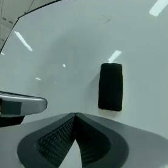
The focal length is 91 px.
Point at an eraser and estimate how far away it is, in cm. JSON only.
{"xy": [110, 87], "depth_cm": 20.5}
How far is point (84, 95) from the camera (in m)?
0.236
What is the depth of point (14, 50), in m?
0.466
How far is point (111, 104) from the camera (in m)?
0.196
